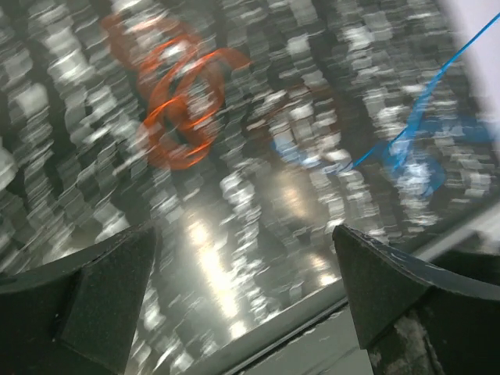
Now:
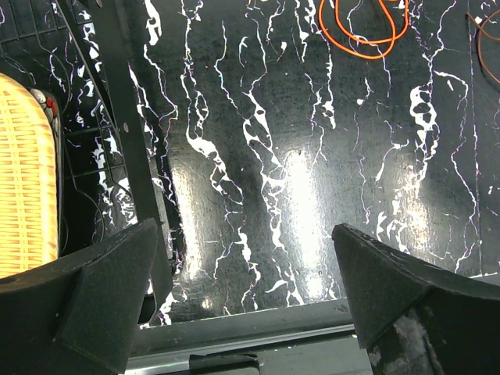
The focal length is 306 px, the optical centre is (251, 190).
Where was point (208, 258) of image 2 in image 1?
hidden
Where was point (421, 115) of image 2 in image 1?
[243, 189]
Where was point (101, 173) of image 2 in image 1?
out of view
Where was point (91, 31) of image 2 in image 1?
out of view
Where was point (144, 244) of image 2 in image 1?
on the gripper
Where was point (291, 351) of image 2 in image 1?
out of view
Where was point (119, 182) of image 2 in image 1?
out of view
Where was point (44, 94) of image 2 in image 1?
out of view
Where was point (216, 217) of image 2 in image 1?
hidden
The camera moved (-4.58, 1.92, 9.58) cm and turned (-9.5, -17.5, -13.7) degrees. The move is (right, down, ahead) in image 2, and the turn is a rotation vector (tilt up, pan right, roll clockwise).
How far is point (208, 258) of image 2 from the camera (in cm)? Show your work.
Same point in image 1: hidden, so can't triangulate
Depth by eye ≈ 30.6 cm
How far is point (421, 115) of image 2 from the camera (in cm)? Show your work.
Same point in image 1: (243, 189)
Lens distortion: small
With the camera's turn undone = (243, 189) rotated by (9.5, 17.5, 13.7) degrees = (345, 146)
Disparity in x = 345 - 421 = -76 px
Pixels from centre = 345 - 251 = 94 px
Depth = (focal length · move right - pixels from centre · move ahead) / disparity = (306 · (-4.58) - 94 · 9.58) / (-76) = (-1401.48 - 900.52) / (-76) = -2302 / (-76) = 30.3 cm
